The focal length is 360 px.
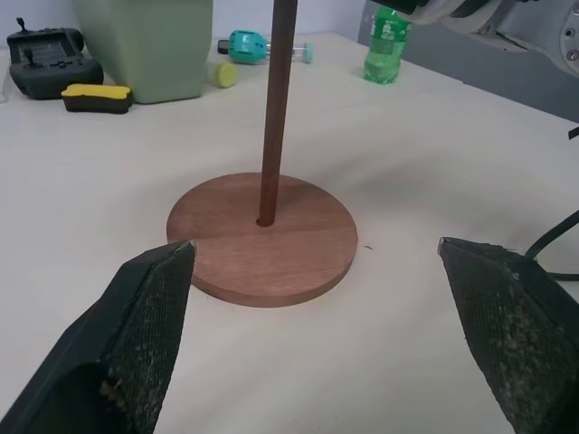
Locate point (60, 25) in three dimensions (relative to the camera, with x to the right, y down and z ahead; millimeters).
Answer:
(-357, -304, 553)

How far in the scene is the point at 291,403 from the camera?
6.75 inches

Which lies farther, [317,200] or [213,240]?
[317,200]

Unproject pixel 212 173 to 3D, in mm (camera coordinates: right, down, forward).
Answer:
(-70, -43, 328)

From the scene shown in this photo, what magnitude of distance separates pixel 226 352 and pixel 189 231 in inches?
3.55

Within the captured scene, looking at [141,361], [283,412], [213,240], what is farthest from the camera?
[213,240]

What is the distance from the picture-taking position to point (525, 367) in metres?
0.067

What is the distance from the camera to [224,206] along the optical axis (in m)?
0.272

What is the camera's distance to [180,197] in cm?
29.4

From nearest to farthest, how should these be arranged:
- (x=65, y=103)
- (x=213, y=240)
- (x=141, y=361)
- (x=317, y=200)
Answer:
(x=141, y=361) → (x=213, y=240) → (x=317, y=200) → (x=65, y=103)

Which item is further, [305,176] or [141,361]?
[305,176]

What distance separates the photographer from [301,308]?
21.8 centimetres

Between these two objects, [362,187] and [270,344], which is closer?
[270,344]

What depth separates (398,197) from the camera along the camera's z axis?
1.077ft

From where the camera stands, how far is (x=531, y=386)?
6.6cm

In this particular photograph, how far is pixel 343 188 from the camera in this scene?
0.330 meters

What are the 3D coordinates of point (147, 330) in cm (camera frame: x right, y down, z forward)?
(-2.7, 2.1, 6.9)

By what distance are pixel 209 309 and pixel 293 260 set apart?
0.201ft

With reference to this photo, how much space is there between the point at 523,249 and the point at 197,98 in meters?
0.403

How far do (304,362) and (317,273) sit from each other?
2.28 inches

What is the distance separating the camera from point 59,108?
40.6 centimetres

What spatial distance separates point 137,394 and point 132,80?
16.73 inches

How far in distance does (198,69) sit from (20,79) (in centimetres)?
19.9
